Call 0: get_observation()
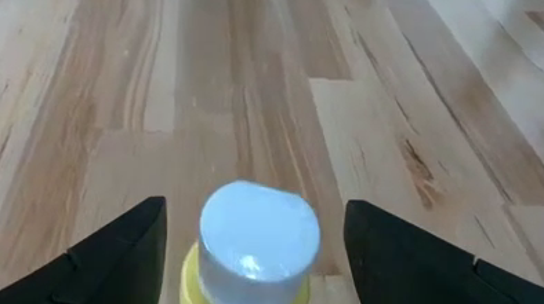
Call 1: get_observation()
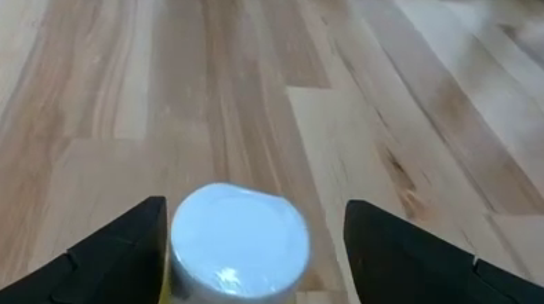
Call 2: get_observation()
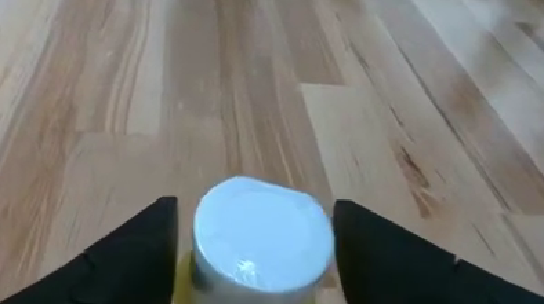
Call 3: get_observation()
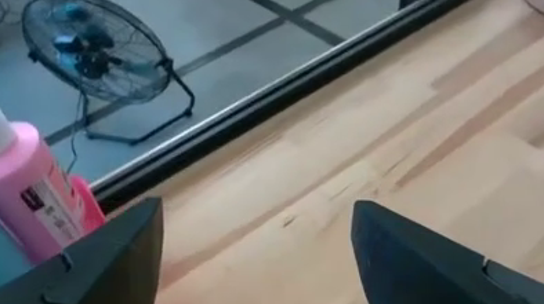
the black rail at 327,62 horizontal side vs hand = right
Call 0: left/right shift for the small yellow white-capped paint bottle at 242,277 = left: 0.5 cm
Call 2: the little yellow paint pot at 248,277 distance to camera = 8.0 cm
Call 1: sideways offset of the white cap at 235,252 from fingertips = left: 0.7 cm
